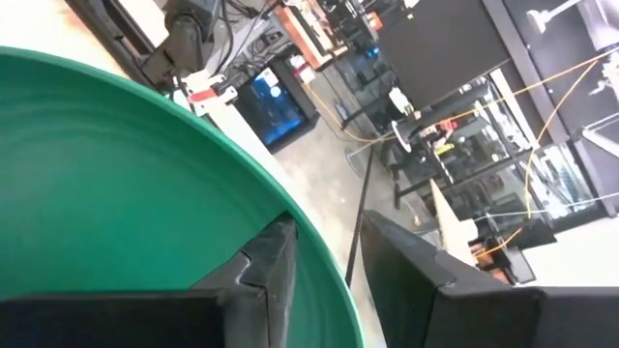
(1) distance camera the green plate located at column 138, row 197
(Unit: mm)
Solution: 128 millimeters.
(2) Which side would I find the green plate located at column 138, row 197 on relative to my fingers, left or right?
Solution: Left.
